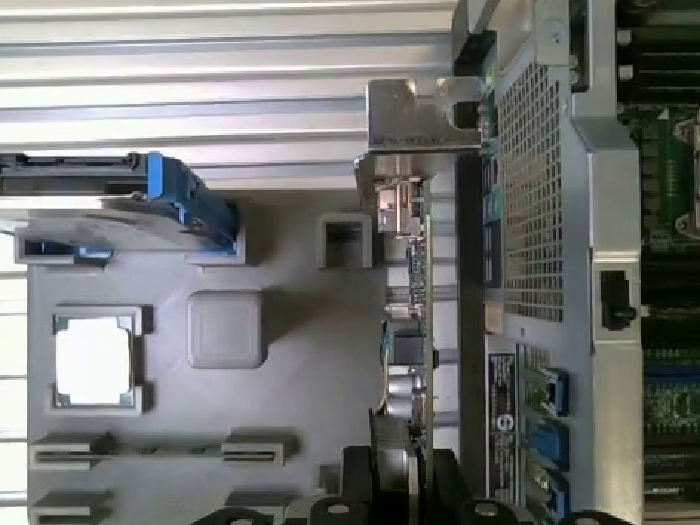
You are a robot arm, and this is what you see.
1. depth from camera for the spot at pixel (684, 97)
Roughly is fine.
Its depth is about 35 centimetres.
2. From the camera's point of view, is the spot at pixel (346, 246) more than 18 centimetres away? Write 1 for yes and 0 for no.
1
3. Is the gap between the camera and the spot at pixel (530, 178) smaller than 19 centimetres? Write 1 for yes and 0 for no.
0
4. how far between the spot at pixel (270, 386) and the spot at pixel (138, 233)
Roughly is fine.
approx 13 centimetres
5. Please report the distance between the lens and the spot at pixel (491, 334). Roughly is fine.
Somewhere near 34 centimetres.
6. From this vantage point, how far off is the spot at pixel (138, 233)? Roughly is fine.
I'd estimate 27 centimetres.
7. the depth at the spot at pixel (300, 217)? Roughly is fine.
36 centimetres, roughly.
